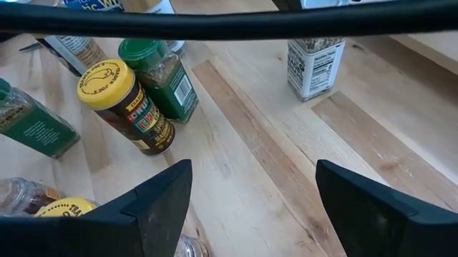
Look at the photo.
If the gripper swept sideways toward the green-lidded spice jar at (32,125), which of its sides, right or left, would the gripper reach last, as seen from the camera?
Answer: left
Of the green-lidded spice jar at (32,125) and the yellow-lidded jar at (72,206), is the green-lidded spice jar at (32,125) the one that isn't nearer the camera?
Answer: yes
